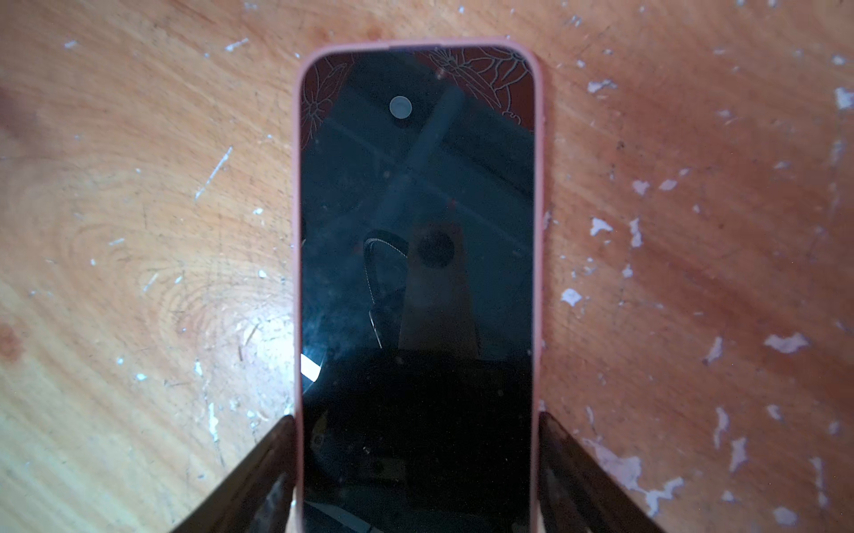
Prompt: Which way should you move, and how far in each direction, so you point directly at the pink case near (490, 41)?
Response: right by 2.3 centimetres, up by 10.4 centimetres

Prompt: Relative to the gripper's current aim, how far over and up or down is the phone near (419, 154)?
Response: left by 0.0 centimetres, up by 7.3 centimetres

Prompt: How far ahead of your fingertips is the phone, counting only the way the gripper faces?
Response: approximately 3.7 centimetres

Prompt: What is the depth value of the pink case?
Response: approximately 9.7 centimetres

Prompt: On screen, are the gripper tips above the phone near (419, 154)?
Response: no

